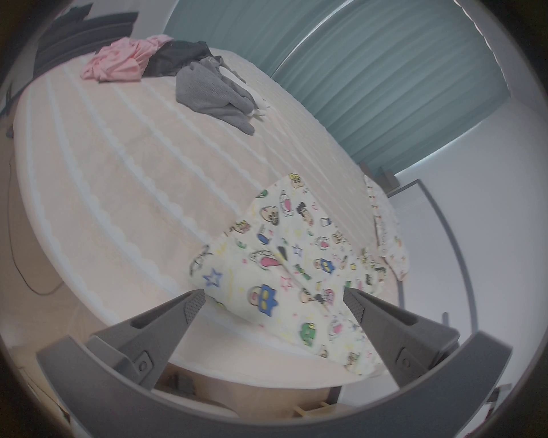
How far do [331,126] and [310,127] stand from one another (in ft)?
2.299

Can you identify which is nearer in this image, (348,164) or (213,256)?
(213,256)

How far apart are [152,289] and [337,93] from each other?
165.3cm

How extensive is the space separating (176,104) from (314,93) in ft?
4.399

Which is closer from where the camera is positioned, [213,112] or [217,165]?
[217,165]

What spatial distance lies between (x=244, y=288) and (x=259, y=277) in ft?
0.099

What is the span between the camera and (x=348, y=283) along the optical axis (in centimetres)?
34.6

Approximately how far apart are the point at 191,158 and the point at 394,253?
0.917m

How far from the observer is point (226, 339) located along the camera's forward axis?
0.152m

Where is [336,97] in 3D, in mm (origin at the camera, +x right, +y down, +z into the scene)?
(570, -1099, 1033)

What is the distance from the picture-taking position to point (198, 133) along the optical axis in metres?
0.261

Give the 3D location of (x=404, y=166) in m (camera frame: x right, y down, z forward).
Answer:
(1.494, -0.601, 1.276)

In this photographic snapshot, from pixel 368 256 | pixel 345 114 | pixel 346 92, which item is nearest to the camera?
pixel 368 256

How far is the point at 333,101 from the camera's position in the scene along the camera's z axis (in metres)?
1.067

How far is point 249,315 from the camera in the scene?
183 millimetres

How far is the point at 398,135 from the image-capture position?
1.082 m

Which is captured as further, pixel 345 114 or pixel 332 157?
pixel 345 114

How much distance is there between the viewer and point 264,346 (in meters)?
0.175

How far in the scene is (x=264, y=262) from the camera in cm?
22.9

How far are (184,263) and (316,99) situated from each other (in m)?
1.573

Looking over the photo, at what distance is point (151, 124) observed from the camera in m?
0.198

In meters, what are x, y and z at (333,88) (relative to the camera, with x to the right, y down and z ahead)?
(0.538, -1.162, 0.983)

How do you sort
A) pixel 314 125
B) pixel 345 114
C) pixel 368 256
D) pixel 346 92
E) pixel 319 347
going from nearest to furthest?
pixel 319 347 → pixel 368 256 → pixel 314 125 → pixel 346 92 → pixel 345 114
